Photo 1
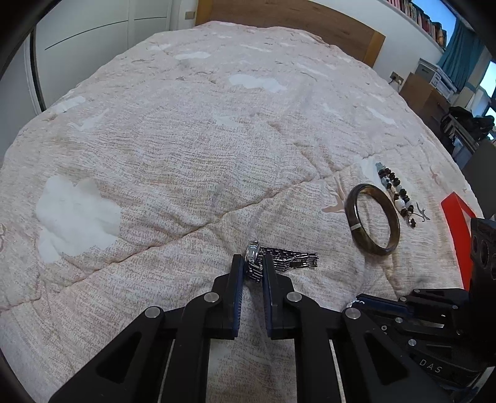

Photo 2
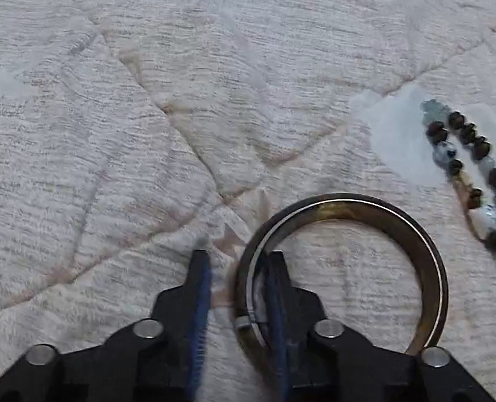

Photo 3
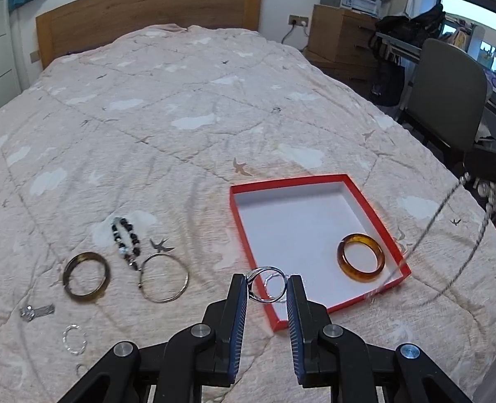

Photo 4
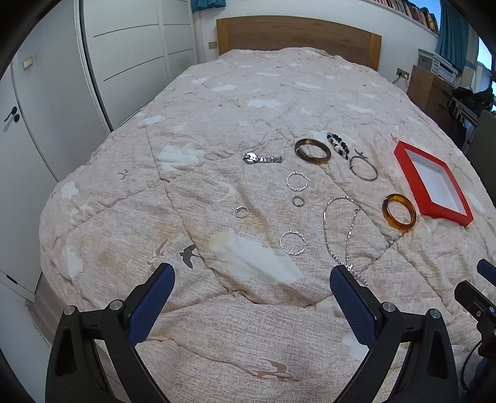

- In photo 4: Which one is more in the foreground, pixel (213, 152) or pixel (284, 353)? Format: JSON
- {"value": "pixel (284, 353)"}
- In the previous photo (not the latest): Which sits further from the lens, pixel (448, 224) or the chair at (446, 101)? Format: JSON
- {"value": "chair at (446, 101)"}
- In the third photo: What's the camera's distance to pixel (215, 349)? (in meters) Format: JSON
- {"value_m": 0.072}
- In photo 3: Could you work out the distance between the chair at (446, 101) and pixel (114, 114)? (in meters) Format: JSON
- {"value_m": 1.276}
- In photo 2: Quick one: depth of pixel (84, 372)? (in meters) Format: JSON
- {"value_m": 0.066}
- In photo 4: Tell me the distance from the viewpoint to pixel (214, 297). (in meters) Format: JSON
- {"value_m": 0.213}
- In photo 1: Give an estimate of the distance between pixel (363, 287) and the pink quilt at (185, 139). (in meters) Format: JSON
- {"value_m": 0.194}
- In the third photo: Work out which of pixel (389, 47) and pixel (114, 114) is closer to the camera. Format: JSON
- {"value": "pixel (114, 114)"}
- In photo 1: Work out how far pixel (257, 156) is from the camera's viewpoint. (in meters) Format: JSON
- {"value_m": 0.158}
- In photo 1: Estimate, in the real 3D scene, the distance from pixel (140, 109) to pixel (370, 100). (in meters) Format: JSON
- {"value_m": 0.643}
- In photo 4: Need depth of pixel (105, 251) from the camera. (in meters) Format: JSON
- {"value_m": 0.243}
